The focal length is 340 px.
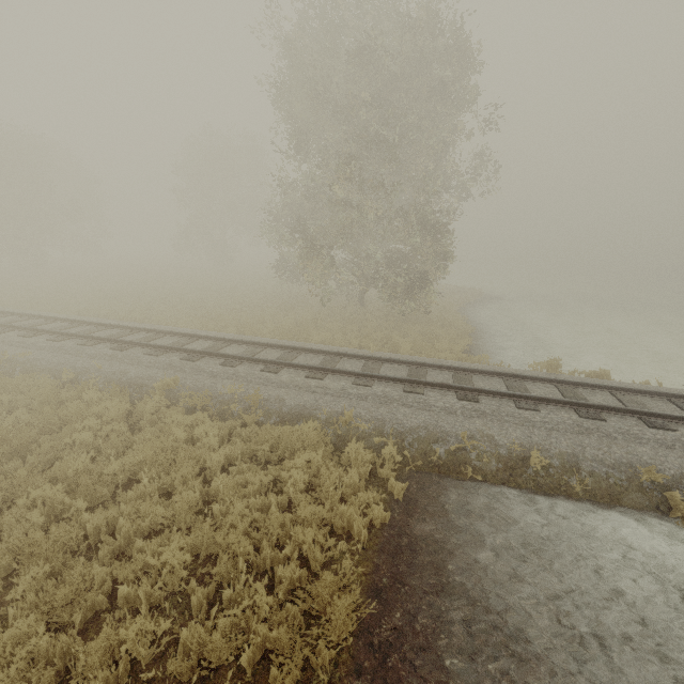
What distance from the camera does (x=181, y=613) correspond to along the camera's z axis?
426 centimetres

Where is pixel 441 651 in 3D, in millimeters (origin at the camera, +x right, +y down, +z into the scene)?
(1174, 3636, 4020)

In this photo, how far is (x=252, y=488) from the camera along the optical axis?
6.05 meters

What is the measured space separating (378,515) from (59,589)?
429 centimetres

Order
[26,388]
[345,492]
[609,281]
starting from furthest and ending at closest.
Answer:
[609,281], [26,388], [345,492]

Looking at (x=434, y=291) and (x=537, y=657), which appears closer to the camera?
(x=537, y=657)

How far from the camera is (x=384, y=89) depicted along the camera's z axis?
14969mm

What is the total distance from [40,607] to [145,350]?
8616 mm

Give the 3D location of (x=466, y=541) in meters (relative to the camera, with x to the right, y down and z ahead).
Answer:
(2.02, 3.23, 5.54)

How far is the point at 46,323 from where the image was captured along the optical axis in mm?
14188

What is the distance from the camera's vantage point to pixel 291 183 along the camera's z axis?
16.9 m

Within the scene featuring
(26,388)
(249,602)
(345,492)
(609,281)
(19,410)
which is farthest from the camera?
(609,281)

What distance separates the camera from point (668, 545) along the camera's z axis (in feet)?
19.0

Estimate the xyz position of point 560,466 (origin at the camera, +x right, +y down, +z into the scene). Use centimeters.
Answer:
(441, 251, 690)

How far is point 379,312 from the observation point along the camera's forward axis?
19672 mm

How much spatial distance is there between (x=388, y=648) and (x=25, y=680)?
3.77m

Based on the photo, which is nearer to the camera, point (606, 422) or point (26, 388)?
point (606, 422)

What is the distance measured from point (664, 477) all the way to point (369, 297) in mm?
19660

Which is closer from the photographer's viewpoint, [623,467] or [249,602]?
[249,602]

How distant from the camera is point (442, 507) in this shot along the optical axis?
20.4 feet

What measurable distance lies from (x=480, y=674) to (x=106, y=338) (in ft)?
43.6

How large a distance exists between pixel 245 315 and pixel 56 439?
38.5 ft
